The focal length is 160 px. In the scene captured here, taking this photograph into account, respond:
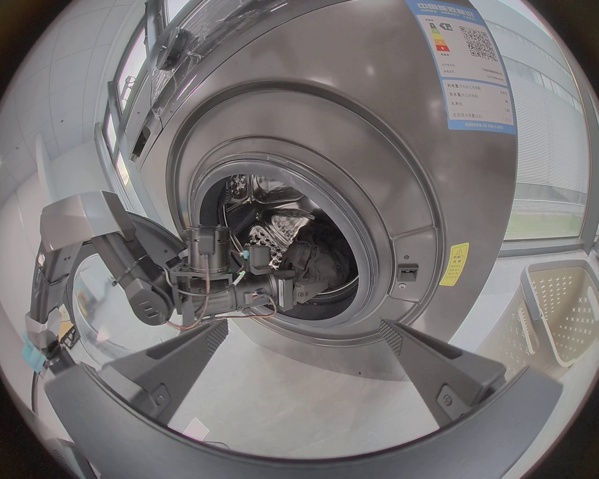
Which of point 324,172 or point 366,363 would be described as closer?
point 324,172

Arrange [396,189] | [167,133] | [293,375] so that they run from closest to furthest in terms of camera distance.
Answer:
[396,189] < [167,133] < [293,375]

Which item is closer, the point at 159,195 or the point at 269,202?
the point at 159,195

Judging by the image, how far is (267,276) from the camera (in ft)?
0.784

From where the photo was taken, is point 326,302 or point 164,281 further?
point 326,302

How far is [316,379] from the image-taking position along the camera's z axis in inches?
16.71

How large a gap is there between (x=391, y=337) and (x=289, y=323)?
0.296 metres

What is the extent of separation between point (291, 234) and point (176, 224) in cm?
36.3

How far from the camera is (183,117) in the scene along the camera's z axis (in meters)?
0.141

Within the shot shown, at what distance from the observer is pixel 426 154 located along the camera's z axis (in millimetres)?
89

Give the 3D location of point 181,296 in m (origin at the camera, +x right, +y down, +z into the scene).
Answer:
(-0.165, 0.079, 0.186)

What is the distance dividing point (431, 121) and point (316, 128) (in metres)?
0.086

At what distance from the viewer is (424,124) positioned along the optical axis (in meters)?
0.078

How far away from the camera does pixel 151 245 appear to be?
25.0 centimetres

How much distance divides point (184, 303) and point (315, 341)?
10.90 inches

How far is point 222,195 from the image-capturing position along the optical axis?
26.8 cm

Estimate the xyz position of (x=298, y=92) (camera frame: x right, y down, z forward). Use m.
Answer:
(-0.002, -0.113, 0.099)

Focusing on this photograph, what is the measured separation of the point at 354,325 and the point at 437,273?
0.527 ft

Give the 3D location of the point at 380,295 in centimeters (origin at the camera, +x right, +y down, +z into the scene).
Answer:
(10.1, 7.0, 18.4)

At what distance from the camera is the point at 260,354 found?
54.9 centimetres

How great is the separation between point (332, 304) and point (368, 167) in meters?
0.258

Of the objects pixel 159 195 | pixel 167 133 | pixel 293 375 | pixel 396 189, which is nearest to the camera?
pixel 396 189

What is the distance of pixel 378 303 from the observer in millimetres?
193
